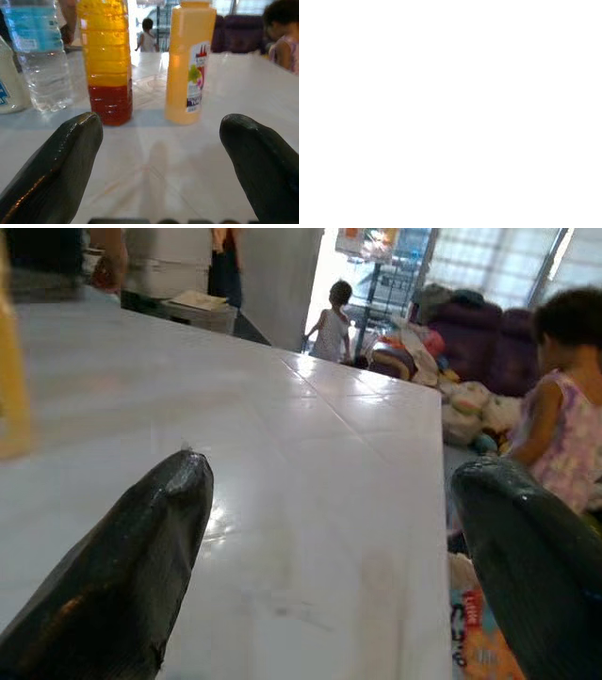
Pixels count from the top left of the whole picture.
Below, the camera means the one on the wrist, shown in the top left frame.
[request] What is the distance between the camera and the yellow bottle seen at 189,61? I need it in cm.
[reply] That's 24.1 cm.
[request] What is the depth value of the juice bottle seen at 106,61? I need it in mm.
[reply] Around 236 mm.
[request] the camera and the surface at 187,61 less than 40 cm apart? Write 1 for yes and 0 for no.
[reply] 1
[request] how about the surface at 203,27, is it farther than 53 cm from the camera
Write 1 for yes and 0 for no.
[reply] 0
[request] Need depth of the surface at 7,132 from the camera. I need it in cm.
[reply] The camera is 24.5 cm from the surface at 7,132.
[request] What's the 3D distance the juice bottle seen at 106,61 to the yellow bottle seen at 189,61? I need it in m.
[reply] Roughly 0.103 m in a straight line.
